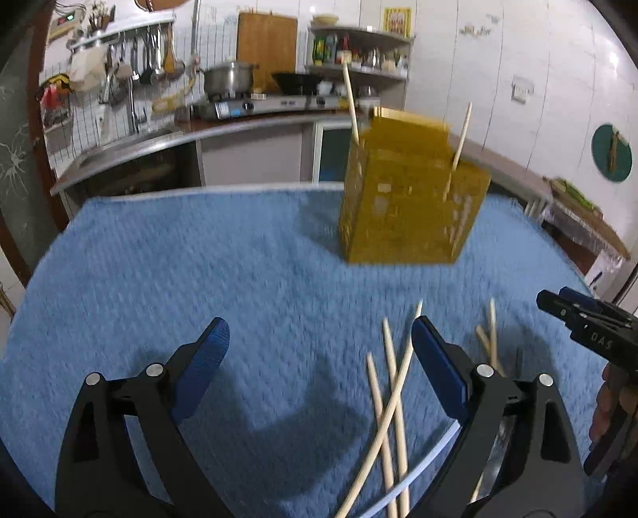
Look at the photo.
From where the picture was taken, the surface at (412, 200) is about 9 inches away.
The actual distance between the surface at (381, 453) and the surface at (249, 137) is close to 44 inches.
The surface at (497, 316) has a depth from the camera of 9 inches.
